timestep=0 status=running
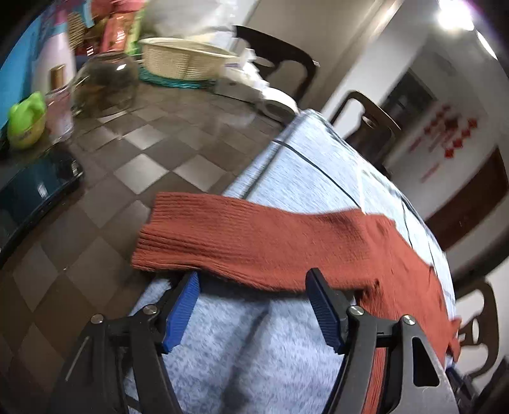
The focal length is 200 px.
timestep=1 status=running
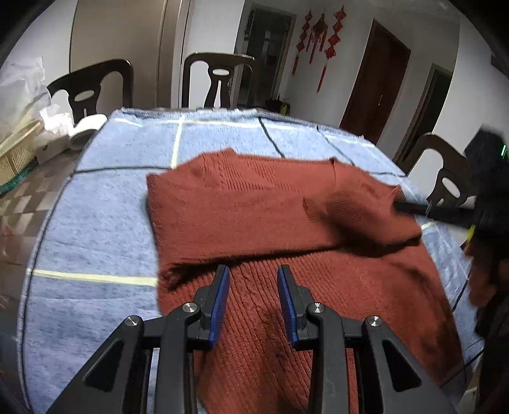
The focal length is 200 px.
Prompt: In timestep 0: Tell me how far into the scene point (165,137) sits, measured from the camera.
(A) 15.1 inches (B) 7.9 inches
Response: B

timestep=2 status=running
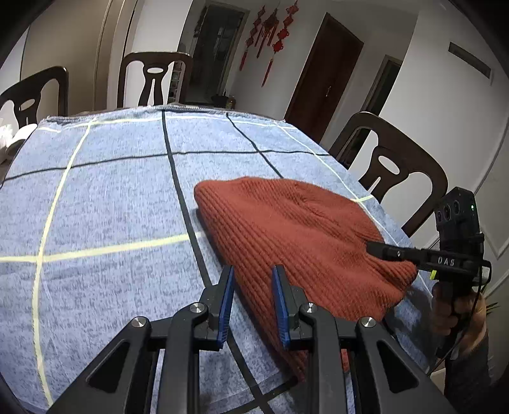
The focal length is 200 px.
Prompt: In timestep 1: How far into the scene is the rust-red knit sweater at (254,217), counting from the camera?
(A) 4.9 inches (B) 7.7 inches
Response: B

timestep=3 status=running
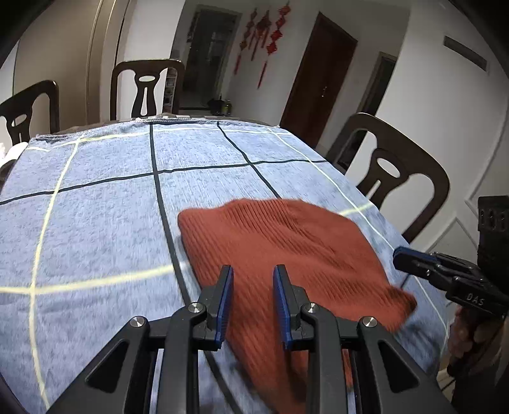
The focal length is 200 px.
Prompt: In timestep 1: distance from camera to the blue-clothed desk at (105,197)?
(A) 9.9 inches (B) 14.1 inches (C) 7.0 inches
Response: C

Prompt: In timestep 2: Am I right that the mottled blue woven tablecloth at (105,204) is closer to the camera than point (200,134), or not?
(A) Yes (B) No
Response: A

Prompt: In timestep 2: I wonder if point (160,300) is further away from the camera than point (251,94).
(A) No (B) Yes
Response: A

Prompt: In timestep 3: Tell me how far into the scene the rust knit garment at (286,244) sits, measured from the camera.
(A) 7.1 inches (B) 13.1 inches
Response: A

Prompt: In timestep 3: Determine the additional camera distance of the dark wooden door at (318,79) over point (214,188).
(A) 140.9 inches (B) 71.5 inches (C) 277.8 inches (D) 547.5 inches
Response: B

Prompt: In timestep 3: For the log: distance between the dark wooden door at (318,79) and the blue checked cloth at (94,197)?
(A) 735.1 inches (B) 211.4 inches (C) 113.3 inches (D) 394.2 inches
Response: C

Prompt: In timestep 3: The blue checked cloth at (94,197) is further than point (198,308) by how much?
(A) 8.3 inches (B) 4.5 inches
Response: B

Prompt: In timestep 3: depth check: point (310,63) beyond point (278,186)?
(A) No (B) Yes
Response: B

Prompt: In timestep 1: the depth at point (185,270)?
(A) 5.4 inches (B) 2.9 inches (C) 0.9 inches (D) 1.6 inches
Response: A

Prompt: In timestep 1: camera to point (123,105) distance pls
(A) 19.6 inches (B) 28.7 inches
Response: A

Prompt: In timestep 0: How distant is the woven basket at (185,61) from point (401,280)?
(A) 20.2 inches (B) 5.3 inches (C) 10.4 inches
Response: A

